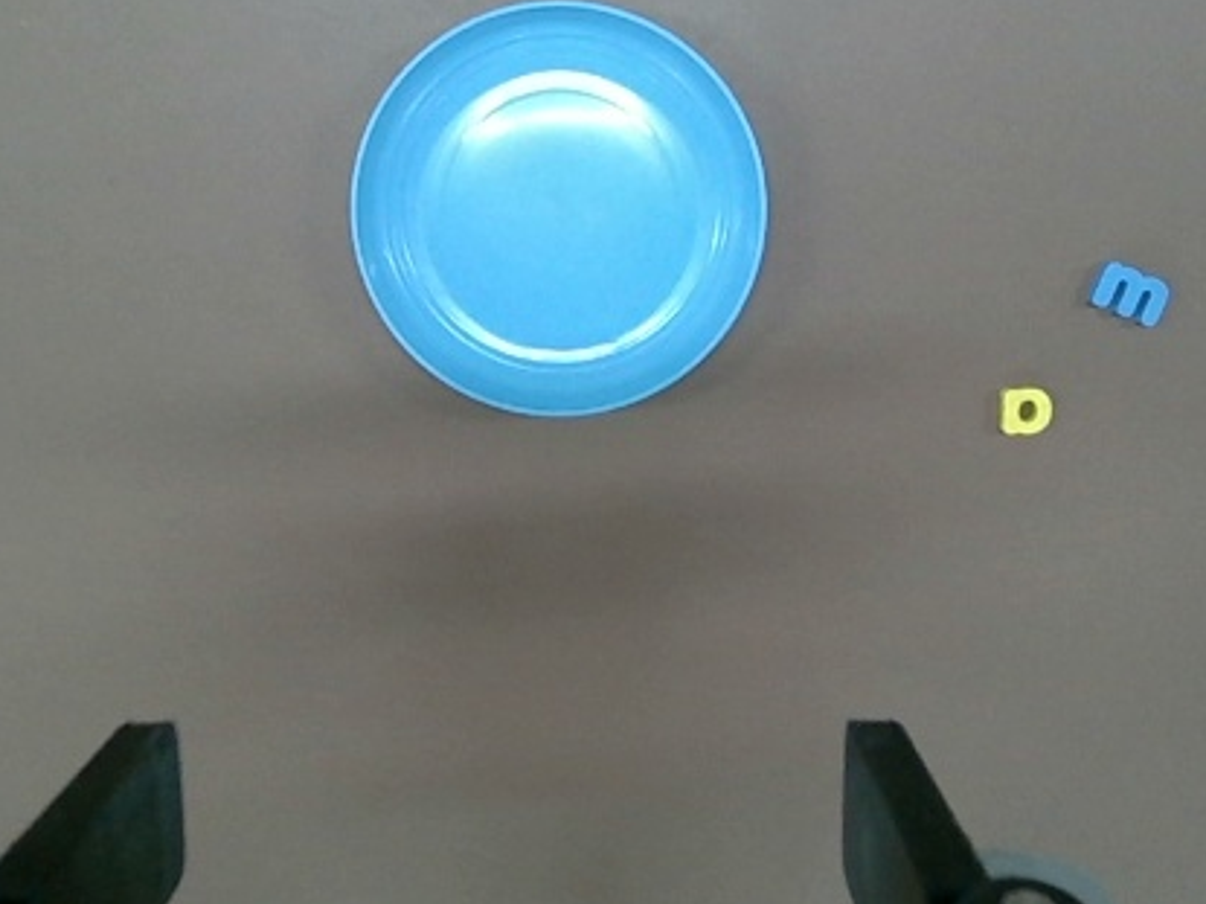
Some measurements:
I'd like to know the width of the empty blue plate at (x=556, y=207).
approx. 198mm
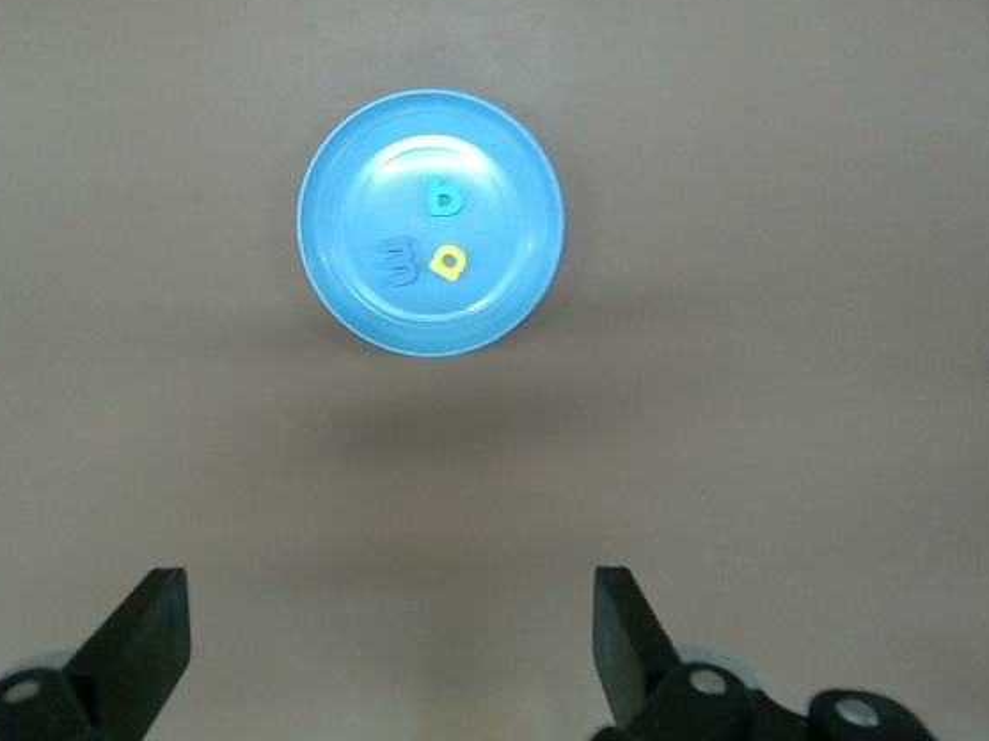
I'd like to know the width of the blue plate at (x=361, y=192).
approx. 197mm
